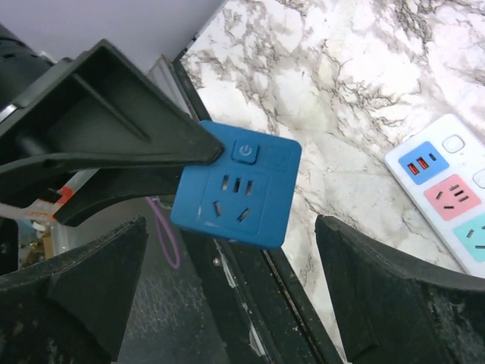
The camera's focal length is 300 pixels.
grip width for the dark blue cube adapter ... 57 mm
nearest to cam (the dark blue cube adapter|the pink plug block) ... The dark blue cube adapter
